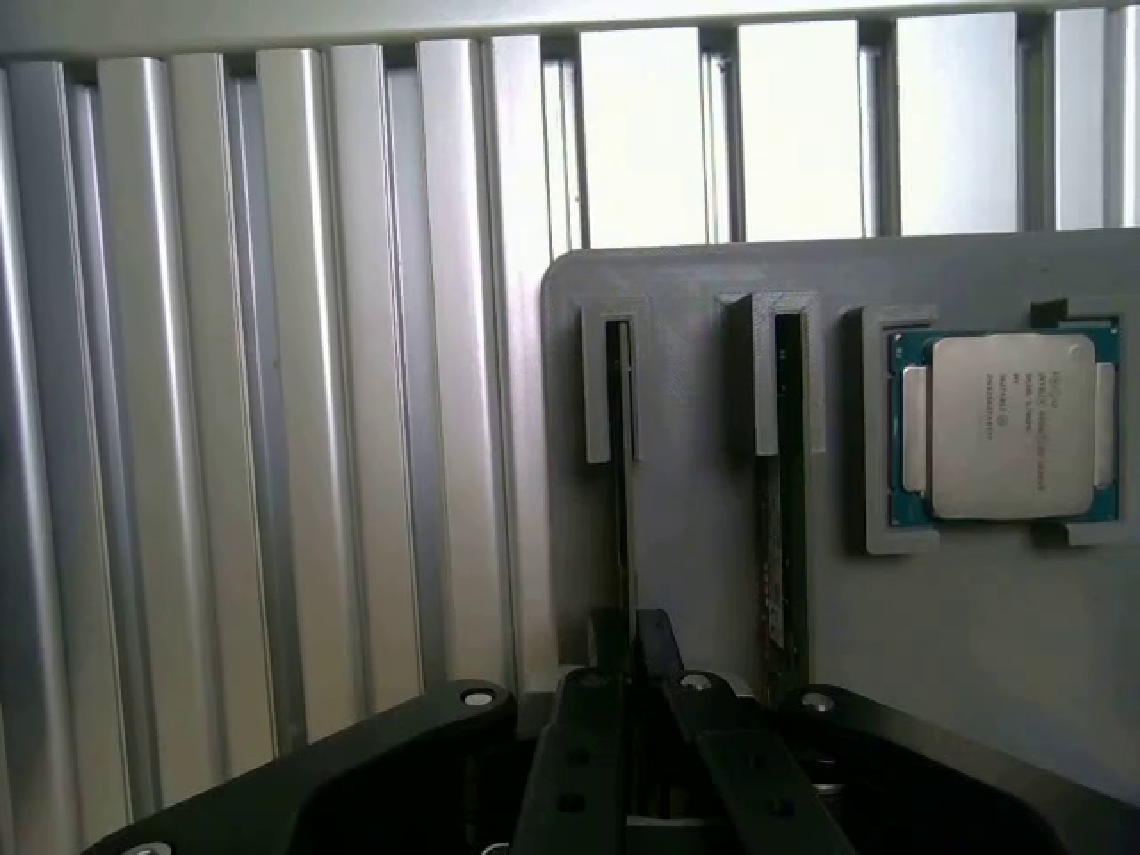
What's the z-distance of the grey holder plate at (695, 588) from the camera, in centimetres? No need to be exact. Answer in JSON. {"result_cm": 17}
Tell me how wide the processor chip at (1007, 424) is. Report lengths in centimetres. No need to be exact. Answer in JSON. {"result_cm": 4}
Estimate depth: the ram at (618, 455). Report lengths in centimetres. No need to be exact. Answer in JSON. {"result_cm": 16}
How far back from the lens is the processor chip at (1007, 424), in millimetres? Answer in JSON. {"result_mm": 155}
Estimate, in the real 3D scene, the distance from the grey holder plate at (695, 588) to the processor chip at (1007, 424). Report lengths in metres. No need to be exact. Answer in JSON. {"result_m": 0.08}
